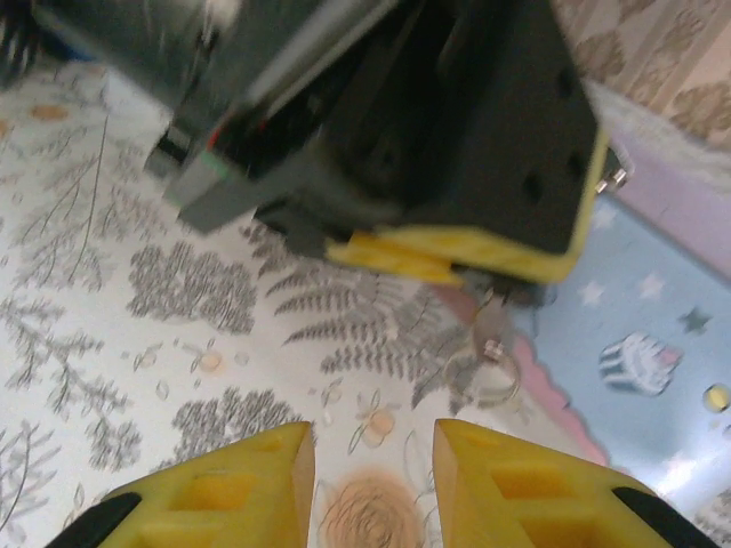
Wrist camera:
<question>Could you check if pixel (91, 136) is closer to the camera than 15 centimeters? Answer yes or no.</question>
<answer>no</answer>
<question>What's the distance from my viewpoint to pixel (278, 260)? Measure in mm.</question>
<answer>I'd estimate 249 millimeters.</answer>
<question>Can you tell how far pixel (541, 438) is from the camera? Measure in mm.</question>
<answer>Estimated at 209 millimeters.</answer>
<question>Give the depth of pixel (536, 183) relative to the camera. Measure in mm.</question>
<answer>The depth is 82 millimeters.</answer>
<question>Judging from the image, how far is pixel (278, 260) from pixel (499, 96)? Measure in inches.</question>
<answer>I'd say 7 inches.</answer>
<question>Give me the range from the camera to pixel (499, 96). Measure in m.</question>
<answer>0.08 meters from the camera.</answer>
